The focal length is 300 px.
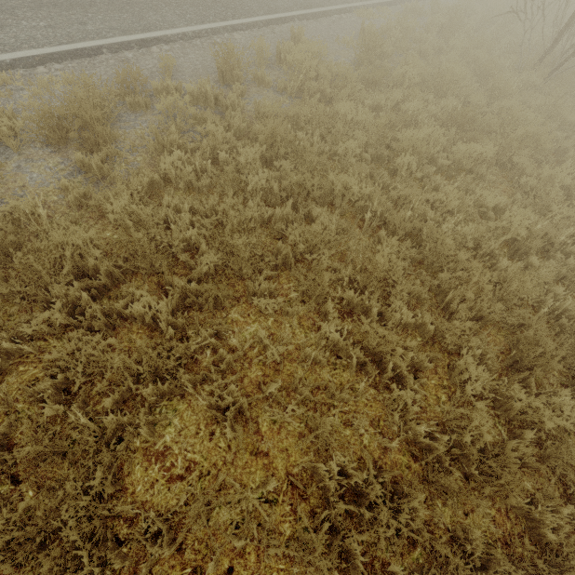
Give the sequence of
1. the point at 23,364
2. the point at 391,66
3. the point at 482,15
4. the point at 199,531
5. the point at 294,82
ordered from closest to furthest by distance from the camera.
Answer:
the point at 199,531
the point at 23,364
the point at 294,82
the point at 391,66
the point at 482,15

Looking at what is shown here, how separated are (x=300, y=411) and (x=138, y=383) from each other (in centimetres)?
164

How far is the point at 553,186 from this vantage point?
5.40 metres

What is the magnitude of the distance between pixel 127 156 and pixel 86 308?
2848 mm

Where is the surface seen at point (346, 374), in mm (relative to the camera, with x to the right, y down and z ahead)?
(659, 970, 3334)

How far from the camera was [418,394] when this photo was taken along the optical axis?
2.92 meters

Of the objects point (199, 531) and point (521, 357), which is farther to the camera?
point (521, 357)

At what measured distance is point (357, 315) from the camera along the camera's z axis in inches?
149

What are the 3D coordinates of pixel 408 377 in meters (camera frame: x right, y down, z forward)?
(1.26, 0.93, 3.10)

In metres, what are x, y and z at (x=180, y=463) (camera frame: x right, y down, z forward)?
(-0.96, 1.57, 2.67)

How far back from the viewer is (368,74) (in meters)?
6.69

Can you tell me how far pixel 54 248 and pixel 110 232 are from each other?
2.85ft

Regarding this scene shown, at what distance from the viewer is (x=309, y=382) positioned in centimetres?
323

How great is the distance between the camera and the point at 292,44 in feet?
24.2

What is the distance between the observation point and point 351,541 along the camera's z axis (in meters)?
2.30

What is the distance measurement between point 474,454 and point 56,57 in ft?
30.0

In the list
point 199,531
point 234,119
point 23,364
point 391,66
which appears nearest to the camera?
point 199,531

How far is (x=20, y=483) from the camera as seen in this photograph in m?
2.45

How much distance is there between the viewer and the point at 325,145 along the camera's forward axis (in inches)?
212

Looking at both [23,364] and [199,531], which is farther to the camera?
[23,364]

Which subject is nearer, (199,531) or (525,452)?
(199,531)

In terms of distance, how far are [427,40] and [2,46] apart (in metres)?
10.8

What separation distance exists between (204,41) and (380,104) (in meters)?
4.60
